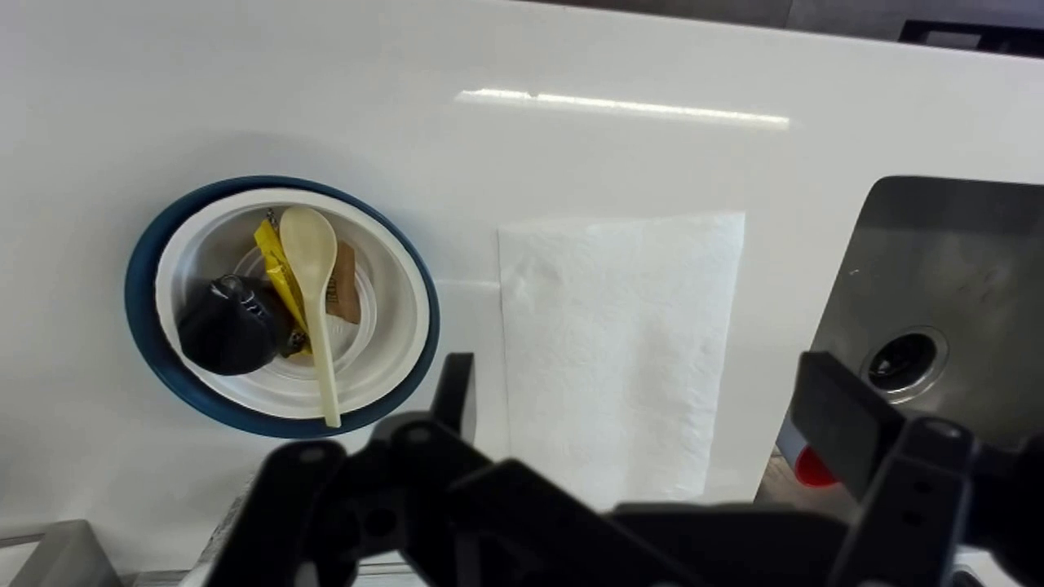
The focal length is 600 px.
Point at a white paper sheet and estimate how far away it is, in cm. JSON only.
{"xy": [619, 325], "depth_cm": 46.3}
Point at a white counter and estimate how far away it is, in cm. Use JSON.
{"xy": [368, 98], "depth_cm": 36.7}
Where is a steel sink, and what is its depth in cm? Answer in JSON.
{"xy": [970, 252], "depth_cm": 73.7}
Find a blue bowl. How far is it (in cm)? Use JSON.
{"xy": [143, 302], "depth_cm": 34.4}
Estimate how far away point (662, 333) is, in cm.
47.3
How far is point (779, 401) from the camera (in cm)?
52.4
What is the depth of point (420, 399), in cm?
47.1
